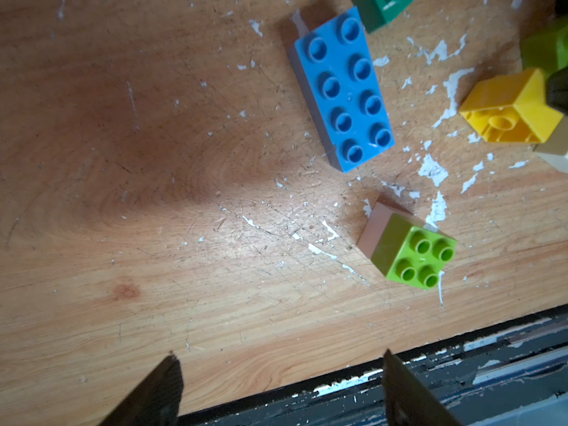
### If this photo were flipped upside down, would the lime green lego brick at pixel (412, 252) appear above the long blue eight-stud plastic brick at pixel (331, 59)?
Yes.

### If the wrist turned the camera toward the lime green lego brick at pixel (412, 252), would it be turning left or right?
Right.

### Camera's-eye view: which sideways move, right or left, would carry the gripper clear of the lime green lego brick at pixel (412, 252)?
Left.

